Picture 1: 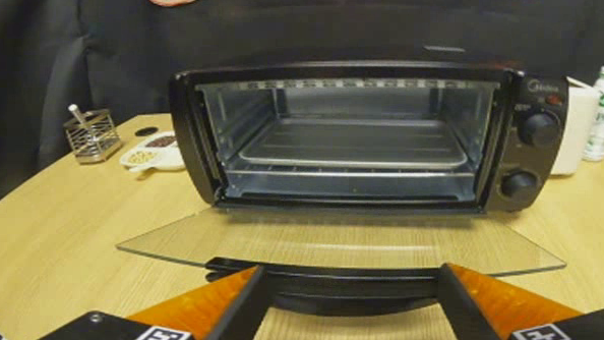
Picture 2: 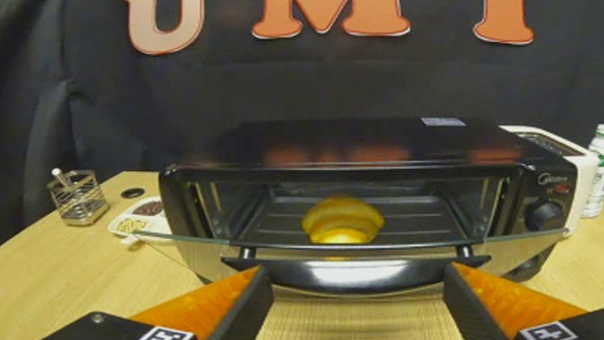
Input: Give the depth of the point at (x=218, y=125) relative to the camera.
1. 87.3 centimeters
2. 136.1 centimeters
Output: 1. 87.3 centimeters
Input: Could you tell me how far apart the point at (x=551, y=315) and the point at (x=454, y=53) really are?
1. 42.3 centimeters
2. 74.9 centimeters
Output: 2. 74.9 centimeters
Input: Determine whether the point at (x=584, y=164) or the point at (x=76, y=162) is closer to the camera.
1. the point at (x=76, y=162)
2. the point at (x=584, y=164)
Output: 2. the point at (x=584, y=164)
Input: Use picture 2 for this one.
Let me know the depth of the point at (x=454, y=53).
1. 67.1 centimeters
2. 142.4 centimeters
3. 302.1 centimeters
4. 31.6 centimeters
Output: 1. 67.1 centimeters
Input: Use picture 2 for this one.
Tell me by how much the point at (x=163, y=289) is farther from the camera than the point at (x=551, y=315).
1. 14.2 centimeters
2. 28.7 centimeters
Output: 2. 28.7 centimeters
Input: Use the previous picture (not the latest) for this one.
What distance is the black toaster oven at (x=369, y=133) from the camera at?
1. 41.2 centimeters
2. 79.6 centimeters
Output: 1. 41.2 centimeters
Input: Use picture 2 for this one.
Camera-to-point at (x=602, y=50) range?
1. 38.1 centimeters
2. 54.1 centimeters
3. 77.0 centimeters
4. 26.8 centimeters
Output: 2. 54.1 centimeters
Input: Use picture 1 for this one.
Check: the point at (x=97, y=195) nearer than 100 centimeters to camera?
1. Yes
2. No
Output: 1. Yes
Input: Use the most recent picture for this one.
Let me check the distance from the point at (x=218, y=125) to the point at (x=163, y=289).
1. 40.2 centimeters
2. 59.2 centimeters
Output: 2. 59.2 centimeters
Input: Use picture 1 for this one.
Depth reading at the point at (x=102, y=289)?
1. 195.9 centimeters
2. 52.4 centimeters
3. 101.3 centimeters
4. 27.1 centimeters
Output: 4. 27.1 centimeters
